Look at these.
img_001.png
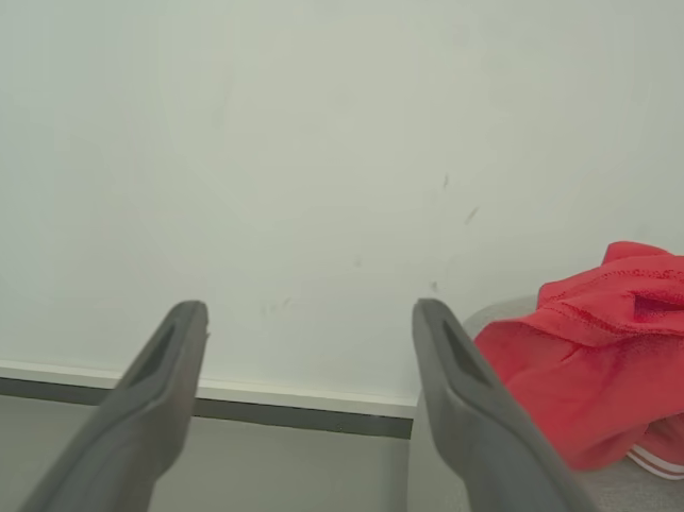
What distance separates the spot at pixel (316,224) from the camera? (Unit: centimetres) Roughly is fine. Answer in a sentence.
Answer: The depth is 59 cm.
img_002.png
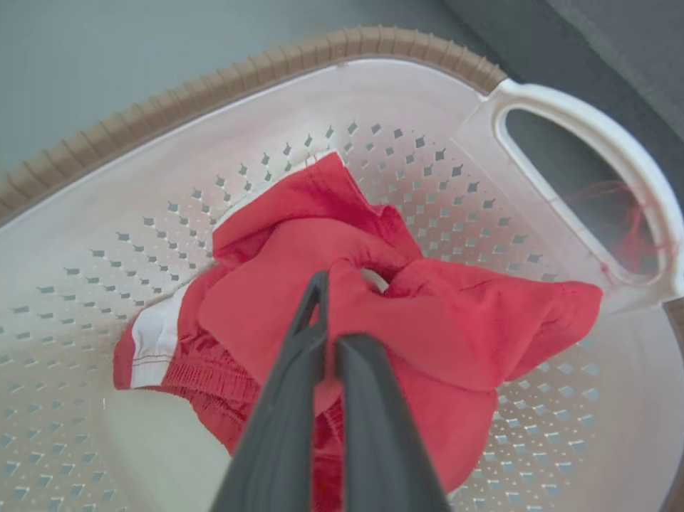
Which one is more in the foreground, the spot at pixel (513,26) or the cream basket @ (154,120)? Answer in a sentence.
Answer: That would be the cream basket @ (154,120).
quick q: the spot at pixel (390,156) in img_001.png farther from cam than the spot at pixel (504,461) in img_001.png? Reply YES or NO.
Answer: YES.
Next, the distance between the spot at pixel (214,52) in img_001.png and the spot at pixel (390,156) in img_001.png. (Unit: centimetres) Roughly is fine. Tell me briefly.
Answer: 21 cm
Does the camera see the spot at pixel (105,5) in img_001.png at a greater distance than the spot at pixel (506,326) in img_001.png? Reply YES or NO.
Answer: YES.
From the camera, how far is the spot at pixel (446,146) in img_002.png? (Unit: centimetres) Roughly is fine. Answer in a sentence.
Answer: The spot at pixel (446,146) in img_002.png sits about 18 cm away.
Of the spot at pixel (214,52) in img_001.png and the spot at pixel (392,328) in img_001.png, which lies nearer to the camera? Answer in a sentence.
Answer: The spot at pixel (214,52) in img_001.png sits closer.
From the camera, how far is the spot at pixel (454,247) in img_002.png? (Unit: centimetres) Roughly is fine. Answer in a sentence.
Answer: I'd say 21 cm.
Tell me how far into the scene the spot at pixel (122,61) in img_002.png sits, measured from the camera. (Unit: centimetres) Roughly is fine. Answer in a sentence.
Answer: It's 27 cm away.
